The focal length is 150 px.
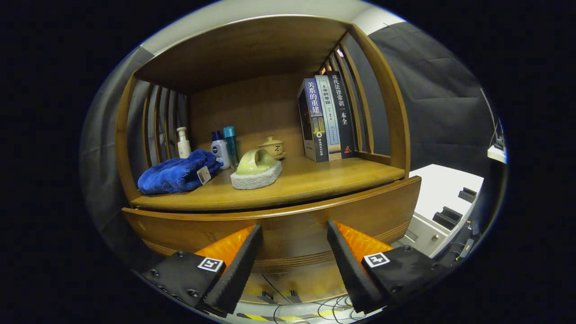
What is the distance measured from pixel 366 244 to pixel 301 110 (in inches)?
18.09

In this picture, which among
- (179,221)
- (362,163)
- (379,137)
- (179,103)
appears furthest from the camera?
(379,137)

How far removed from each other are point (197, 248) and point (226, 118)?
512mm

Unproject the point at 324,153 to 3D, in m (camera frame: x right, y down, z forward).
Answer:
(0.083, -0.042, 0.365)

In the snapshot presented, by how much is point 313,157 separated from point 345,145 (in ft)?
0.314

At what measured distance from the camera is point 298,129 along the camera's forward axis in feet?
1.752

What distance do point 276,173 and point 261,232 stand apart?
0.151 m

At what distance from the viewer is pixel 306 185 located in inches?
8.44

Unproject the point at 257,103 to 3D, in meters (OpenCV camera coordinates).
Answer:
(-0.131, -0.278, 0.496)

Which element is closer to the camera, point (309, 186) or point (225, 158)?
point (309, 186)

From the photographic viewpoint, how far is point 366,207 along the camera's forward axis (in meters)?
0.141

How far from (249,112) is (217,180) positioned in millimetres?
332

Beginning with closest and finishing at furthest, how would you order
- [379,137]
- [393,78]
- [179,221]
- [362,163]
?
[179,221] < [393,78] < [362,163] < [379,137]

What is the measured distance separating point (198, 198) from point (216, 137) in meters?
0.305

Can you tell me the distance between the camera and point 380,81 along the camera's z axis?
18.5 centimetres

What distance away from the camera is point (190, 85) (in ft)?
1.198

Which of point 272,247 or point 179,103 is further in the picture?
point 179,103

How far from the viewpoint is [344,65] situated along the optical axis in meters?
0.280

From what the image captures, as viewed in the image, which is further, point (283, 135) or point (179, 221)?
point (283, 135)

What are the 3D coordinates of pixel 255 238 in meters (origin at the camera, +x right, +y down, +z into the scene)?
(-0.033, 0.073, 0.116)

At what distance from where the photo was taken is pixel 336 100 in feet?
1.080

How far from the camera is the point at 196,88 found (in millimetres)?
411

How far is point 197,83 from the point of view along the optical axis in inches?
14.62
